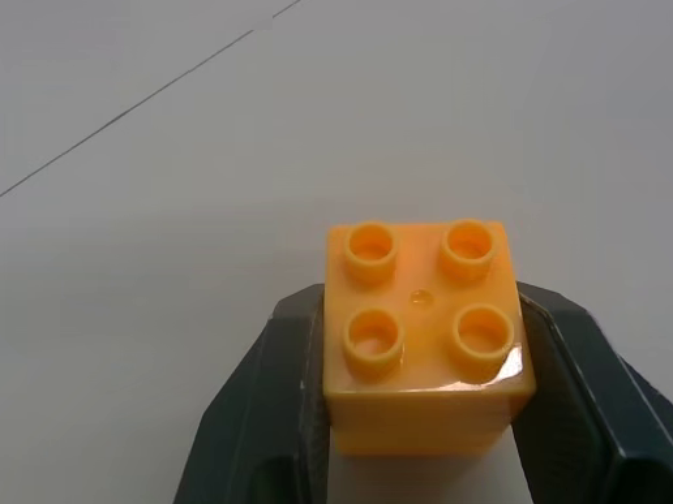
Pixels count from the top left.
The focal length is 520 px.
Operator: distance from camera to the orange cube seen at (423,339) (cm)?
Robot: 7.7 centimeters
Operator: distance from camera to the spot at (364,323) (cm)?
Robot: 7.7 centimeters
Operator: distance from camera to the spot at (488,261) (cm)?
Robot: 7.8 centimeters
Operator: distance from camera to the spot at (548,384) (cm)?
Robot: 6.9 centimeters
